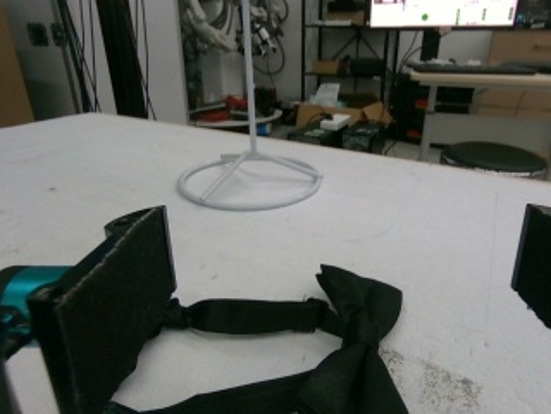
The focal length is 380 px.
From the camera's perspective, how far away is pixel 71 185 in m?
0.37

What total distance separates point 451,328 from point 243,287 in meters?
0.11

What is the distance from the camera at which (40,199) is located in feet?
1.12

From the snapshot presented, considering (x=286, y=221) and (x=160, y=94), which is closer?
(x=286, y=221)

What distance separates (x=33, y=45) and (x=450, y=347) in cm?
267.5

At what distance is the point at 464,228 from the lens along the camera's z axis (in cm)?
27.6

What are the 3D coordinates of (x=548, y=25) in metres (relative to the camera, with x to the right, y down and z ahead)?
(1.106, -0.738, 1.428)

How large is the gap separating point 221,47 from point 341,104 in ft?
3.67

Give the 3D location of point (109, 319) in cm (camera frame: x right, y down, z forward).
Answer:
(-2.9, 2.0, 6.8)

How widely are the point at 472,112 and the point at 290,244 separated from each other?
2369mm

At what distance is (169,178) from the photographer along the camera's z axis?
384 millimetres

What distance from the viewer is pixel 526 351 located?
0.551ft

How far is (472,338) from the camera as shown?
0.579 ft

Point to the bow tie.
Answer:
(343, 332)

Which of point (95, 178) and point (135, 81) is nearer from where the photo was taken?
point (95, 178)

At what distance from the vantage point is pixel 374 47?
311.5 cm

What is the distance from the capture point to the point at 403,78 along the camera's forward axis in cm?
256.9

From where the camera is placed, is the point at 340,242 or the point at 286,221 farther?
the point at 286,221
